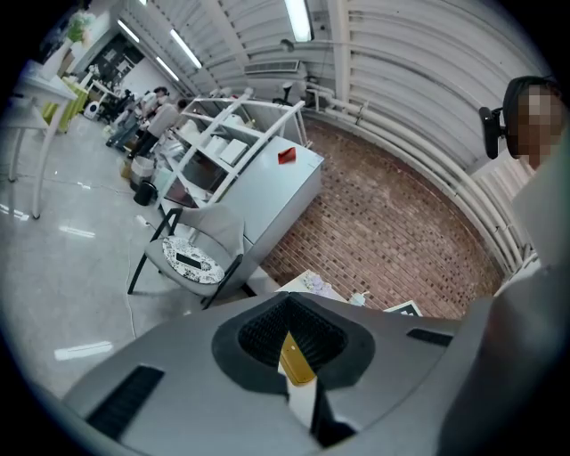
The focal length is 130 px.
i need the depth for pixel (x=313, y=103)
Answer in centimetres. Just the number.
174
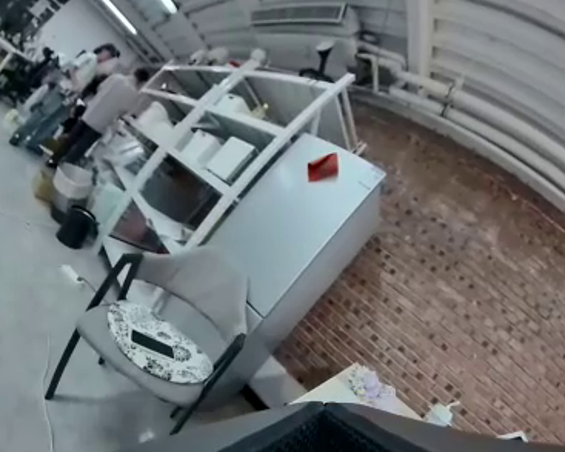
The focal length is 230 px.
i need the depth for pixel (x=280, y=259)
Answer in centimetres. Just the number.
107
